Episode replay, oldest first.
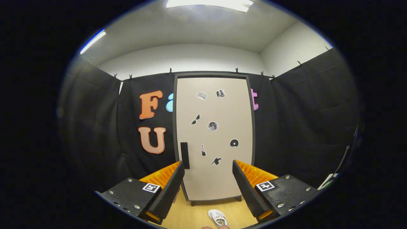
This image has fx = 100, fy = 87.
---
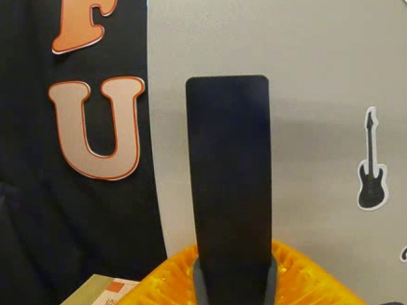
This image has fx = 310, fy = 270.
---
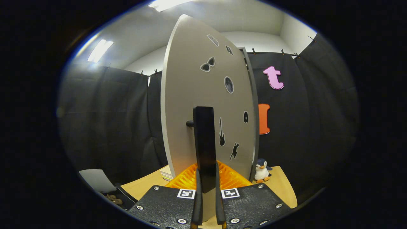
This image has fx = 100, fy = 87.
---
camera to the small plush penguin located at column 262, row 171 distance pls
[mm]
Somewhere near 533 mm.
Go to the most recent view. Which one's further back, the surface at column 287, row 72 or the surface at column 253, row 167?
Farther: the surface at column 287, row 72
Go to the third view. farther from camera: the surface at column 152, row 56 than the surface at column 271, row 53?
Yes.
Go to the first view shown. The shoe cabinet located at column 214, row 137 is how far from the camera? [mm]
Approximately 428 mm.
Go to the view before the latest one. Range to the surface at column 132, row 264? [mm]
I'd say 793 mm.
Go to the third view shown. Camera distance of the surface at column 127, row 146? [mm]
Depth: 832 mm.
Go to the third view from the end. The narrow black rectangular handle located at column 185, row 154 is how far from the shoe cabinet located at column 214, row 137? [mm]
Best guess: 149 mm.
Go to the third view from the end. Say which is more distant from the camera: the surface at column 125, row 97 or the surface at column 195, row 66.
The surface at column 195, row 66 is the farther one.
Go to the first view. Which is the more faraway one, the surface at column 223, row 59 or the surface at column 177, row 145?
Farther: the surface at column 223, row 59
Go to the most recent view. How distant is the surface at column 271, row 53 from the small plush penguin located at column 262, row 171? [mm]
About 1234 mm apart.
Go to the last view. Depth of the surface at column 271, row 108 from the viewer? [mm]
780 mm.
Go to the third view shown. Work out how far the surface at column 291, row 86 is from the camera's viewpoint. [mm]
It's roughly 677 mm from the lens.
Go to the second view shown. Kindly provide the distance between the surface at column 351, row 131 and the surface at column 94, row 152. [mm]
Approximately 689 mm.
